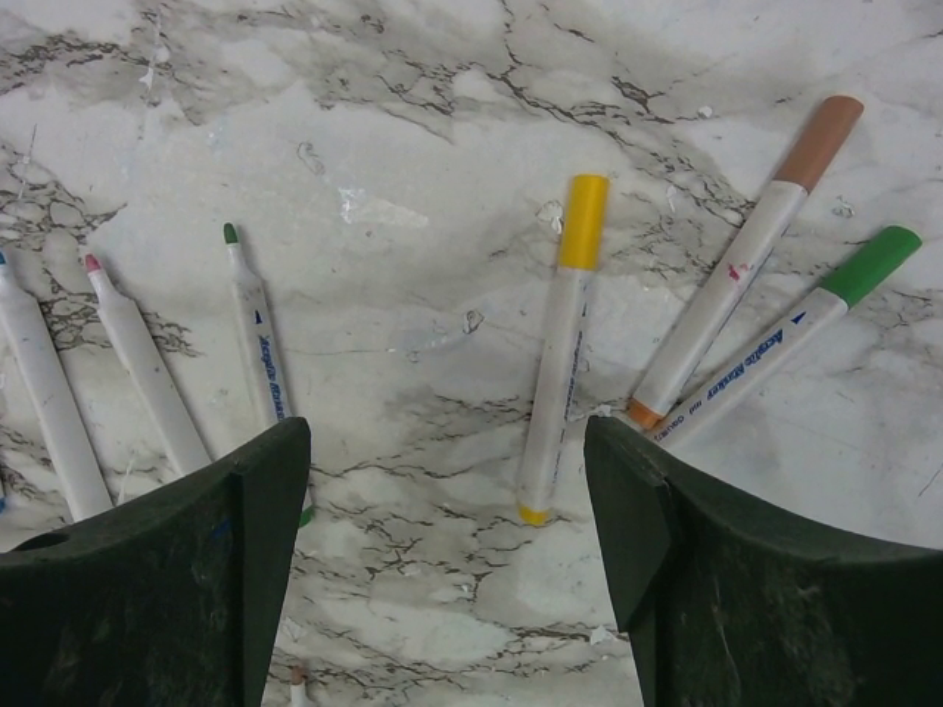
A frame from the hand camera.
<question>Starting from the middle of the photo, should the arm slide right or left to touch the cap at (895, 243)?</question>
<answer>right</answer>
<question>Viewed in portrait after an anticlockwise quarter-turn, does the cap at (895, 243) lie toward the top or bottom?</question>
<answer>top</answer>
